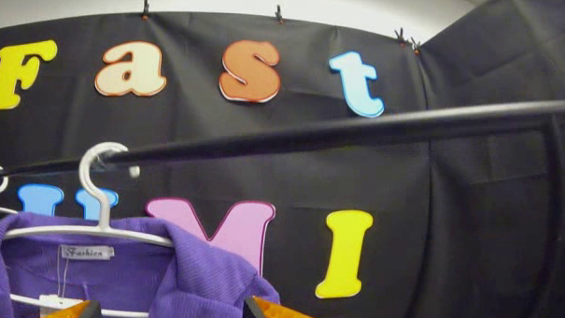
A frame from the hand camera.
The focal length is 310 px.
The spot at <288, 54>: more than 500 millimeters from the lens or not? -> Yep.
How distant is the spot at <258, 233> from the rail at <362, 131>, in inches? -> Around 23.9 inches.
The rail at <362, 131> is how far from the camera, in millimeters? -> Around 170 millimeters.
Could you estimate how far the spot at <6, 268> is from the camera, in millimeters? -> Around 183 millimeters.
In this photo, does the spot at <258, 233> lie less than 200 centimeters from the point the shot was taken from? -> Yep.
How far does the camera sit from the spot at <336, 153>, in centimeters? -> Around 87.6 centimeters.
